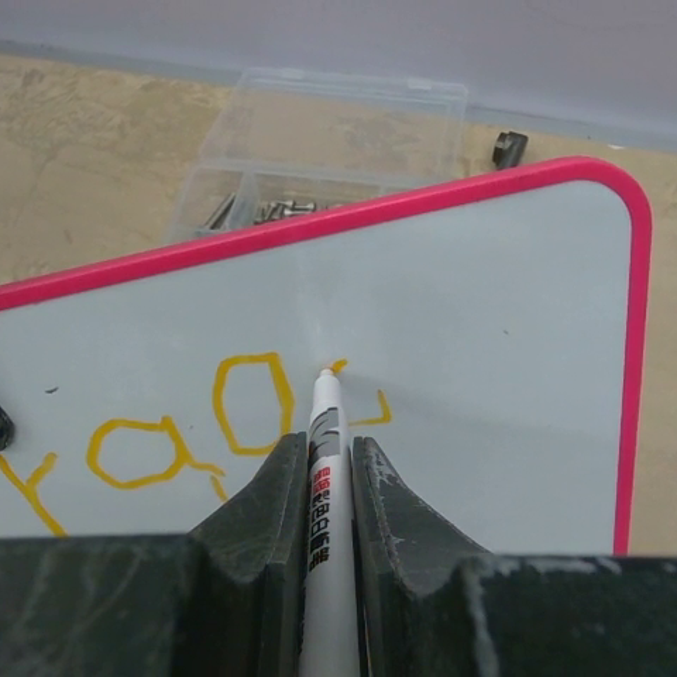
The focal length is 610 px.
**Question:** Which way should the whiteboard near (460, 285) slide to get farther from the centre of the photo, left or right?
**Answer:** Right.

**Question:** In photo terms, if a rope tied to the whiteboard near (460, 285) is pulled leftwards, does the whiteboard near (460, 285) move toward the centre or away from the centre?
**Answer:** Toward the centre.

